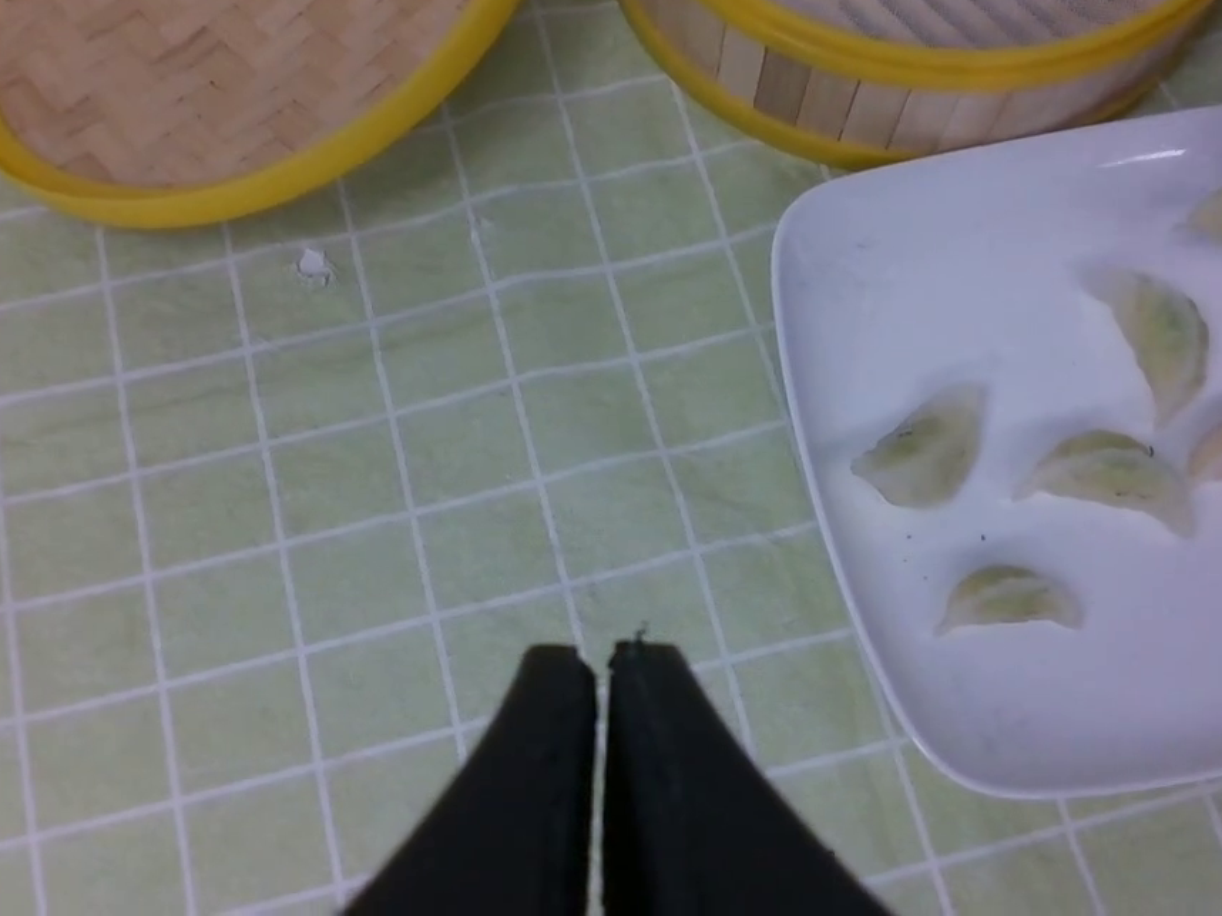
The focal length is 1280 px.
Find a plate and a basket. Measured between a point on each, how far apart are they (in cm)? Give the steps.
Plate: at (935, 248), depth ≈ 49.2 cm
Basket: at (201, 42), depth ≈ 51.7 cm
Gap across the image ≈ 30.0 cm
Depth gap = 51.7 - 49.2 = 2.5 cm
Distance = sqrt(gap across the image^2 + depth gap^2) = sqrt(30.0^2 + 2.5^2) = 30.1 cm
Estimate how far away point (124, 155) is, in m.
0.488
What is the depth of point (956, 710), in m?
0.429
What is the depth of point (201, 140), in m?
0.483
